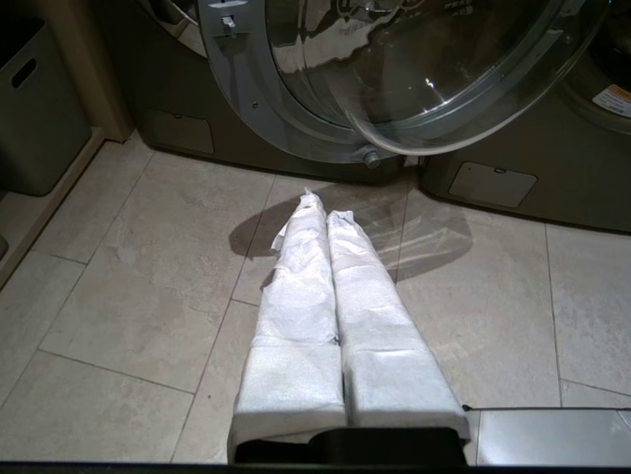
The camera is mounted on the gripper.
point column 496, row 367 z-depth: 90.5cm
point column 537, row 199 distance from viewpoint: 105.5cm
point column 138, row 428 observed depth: 79.4cm
